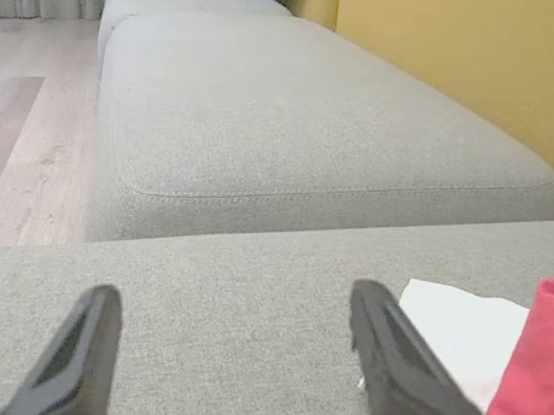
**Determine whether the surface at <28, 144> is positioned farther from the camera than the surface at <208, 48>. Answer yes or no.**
Yes.

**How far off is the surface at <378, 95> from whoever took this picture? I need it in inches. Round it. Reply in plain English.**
From where the picture was taken, the surface at <378, 95> is about 34 inches away.

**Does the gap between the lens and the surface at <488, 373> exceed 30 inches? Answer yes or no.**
No.

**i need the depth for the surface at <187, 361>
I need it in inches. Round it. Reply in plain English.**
Seen from the camera, the surface at <187, 361> lies at a depth of 12 inches.

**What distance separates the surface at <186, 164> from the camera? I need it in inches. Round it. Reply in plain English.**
The picture puts the surface at <186, 164> at a depth of 25 inches.

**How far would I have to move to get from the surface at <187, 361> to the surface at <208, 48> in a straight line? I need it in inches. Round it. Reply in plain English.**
The actual distance between the surface at <187, 361> and the surface at <208, 48> is close to 35 inches.

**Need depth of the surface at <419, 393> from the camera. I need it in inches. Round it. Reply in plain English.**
The distance from the camera to the surface at <419, 393> is 3 inches.

